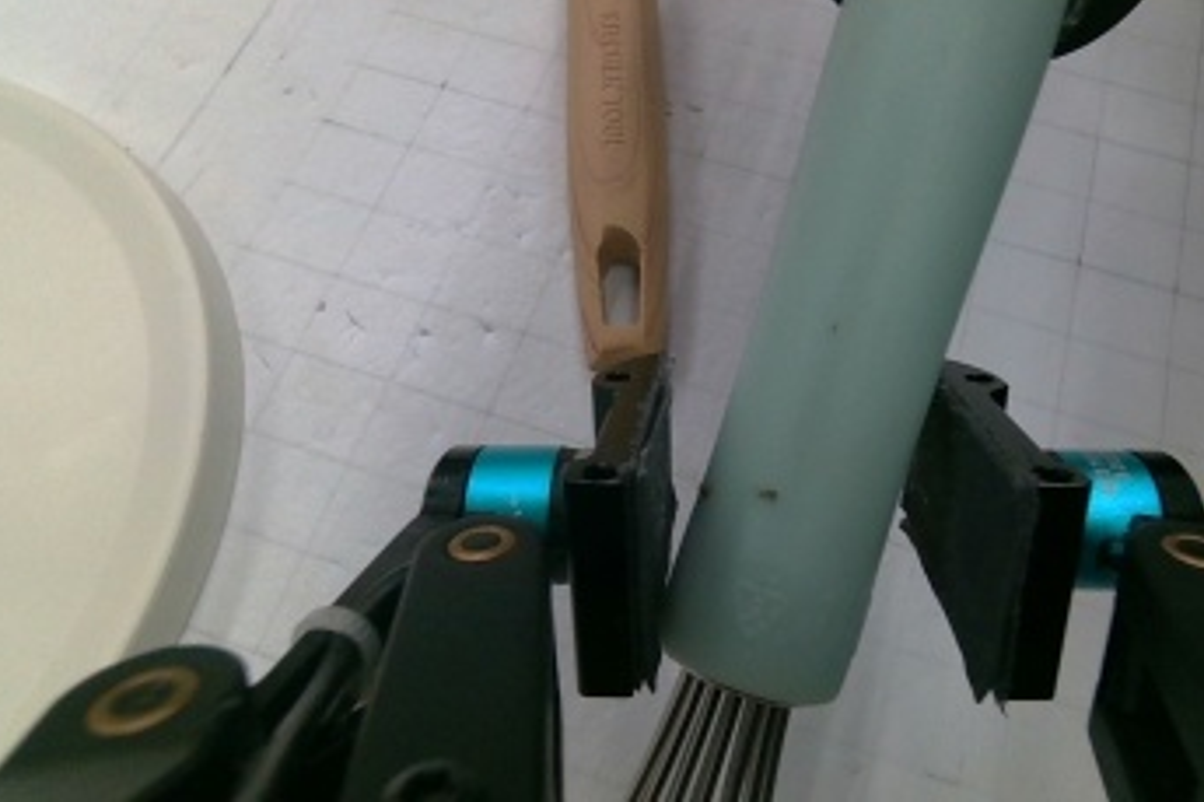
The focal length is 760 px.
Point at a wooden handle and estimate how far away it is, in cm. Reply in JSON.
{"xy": [617, 96], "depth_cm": 17.4}
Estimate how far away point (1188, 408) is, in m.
0.169
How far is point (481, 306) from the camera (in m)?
0.173
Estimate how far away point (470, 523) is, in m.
0.070
